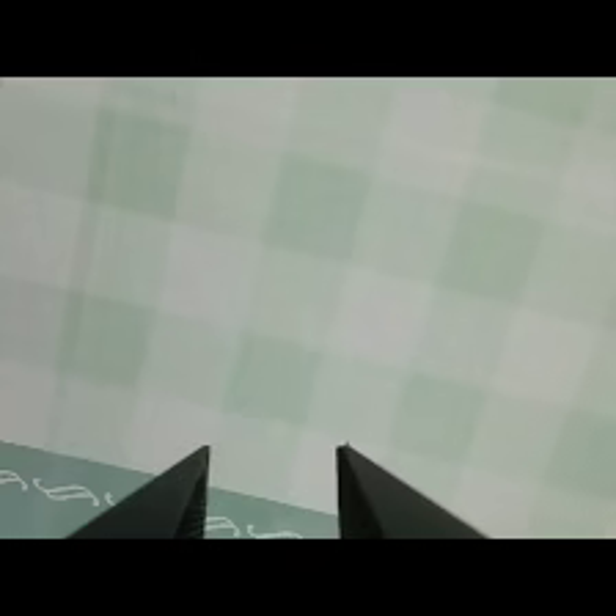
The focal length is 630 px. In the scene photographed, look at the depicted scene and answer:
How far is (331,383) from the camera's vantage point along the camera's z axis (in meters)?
0.302

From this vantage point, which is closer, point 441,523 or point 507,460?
point 441,523

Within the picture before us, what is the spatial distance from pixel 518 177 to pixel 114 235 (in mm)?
180

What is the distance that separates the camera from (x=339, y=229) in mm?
282

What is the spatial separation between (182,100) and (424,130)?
10.4cm

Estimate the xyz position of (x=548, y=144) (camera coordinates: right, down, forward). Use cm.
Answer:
(12.2, -8.6, 27.5)

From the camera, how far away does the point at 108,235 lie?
0.281 meters

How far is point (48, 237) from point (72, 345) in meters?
0.050

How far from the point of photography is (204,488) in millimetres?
181

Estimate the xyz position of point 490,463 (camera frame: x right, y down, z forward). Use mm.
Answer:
(111, 60, 314)

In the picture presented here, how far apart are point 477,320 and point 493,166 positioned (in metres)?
0.069

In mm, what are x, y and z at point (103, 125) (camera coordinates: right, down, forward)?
(-70, -93, 269)

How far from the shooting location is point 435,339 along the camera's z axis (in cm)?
29.7

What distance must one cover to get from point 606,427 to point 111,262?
250mm

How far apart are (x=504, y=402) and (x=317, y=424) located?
0.299 ft

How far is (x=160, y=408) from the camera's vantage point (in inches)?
12.00

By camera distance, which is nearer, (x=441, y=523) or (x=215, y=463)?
(x=441, y=523)

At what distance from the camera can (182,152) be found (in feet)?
0.894

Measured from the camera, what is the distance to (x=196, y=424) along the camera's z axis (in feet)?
1.008

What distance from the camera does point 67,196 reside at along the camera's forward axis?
10.88 inches
